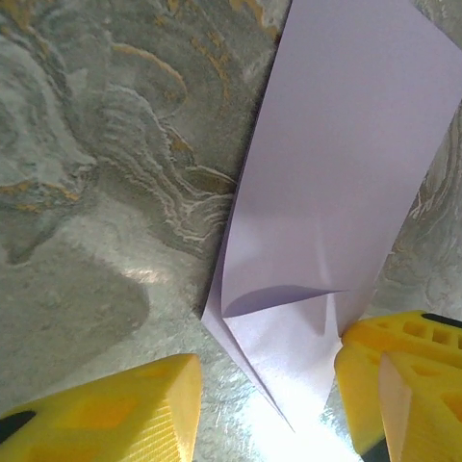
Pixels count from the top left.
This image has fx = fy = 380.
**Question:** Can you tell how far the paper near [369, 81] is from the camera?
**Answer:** 11.3 cm

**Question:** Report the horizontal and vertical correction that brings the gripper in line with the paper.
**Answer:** right 2.4 cm; up 6.4 cm

